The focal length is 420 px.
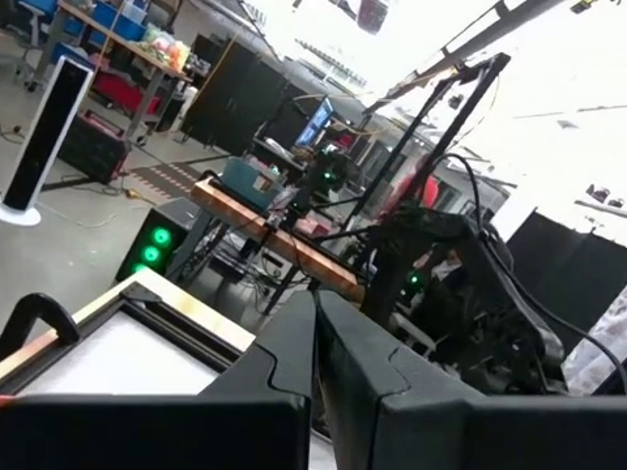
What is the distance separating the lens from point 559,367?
504mm

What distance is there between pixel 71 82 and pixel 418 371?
2.460 m

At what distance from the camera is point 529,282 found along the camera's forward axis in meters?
3.537

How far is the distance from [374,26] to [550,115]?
2.030 m

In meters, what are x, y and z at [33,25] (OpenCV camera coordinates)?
(-2.885, -2.164, 4.109)

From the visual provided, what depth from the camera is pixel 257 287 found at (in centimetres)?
296.2

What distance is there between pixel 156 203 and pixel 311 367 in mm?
3655

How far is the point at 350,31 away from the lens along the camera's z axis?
15.278 ft

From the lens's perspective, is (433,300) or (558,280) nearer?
(433,300)

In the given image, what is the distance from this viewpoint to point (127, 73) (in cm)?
420.0

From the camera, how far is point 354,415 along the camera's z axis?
0.232 ft

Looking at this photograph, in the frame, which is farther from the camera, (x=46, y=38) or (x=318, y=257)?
(x=46, y=38)

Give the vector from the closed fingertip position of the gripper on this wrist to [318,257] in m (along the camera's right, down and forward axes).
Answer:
(0.015, 0.074, 1.634)

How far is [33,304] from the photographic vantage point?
0.523m

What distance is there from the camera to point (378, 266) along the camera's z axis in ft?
2.348

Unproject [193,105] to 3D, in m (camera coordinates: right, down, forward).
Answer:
(-1.506, -1.634, 5.220)

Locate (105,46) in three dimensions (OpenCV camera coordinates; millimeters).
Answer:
(-2060, -1869, 4015)

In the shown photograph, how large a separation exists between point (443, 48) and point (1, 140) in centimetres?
340.7

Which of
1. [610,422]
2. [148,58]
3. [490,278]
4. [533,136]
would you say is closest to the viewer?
[610,422]

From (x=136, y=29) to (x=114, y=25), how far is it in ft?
0.680

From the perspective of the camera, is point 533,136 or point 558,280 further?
point 533,136

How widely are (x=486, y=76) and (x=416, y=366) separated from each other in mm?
1753

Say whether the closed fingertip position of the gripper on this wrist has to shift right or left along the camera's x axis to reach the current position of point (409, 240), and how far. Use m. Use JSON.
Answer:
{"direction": "right", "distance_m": 0.149}

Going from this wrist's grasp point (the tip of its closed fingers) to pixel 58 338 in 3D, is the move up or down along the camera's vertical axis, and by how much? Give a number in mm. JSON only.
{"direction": "down", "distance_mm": 117}

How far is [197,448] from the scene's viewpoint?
3.3 centimetres

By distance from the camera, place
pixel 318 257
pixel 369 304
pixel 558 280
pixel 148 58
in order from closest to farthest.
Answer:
pixel 369 304 < pixel 318 257 < pixel 558 280 < pixel 148 58

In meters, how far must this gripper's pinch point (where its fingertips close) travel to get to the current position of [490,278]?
0.517
